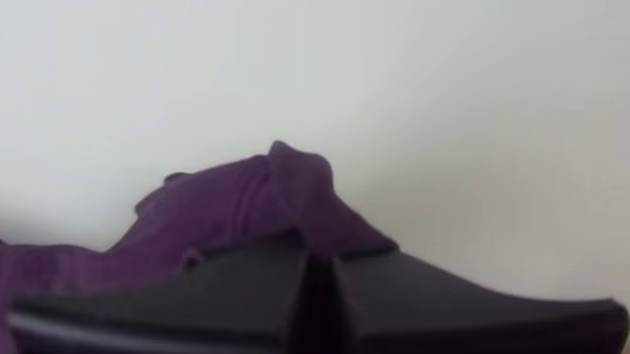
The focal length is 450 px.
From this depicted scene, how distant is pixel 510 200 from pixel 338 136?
13.42 inches

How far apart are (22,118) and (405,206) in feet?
2.29

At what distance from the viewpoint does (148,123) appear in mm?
684

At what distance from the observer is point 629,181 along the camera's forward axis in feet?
2.50

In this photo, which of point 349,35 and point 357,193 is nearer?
point 349,35

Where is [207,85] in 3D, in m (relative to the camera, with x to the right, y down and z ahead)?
(-0.166, -0.138, 0.663)

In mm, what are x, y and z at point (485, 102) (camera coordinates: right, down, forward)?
(279, -116, 683)

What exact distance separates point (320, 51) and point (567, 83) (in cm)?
43.4

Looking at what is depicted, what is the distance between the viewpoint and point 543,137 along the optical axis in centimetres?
71.1

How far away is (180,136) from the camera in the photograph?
693 millimetres

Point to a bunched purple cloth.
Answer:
[230,208]

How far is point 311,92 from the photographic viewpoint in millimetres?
670

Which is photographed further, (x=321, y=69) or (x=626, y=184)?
(x=626, y=184)

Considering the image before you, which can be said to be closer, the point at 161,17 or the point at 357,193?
the point at 161,17

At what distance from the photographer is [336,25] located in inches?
24.87

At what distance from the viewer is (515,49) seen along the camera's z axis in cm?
65.0

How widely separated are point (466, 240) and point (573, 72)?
0.36 meters

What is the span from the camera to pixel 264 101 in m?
0.67
